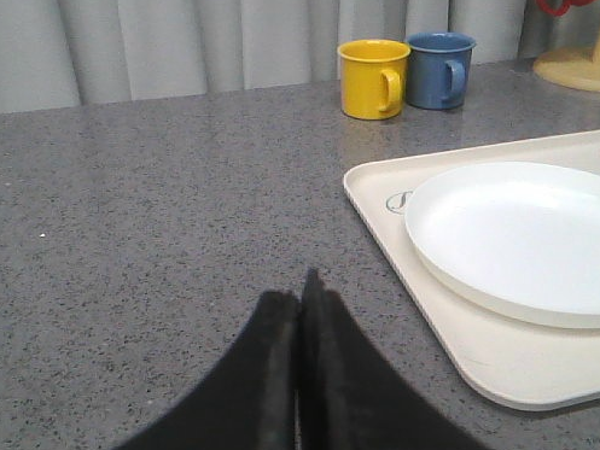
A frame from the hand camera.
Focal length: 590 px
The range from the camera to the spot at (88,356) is 34.4 cm.
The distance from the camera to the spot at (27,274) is 41.4 cm.
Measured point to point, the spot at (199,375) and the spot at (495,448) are 15.4 cm apart.
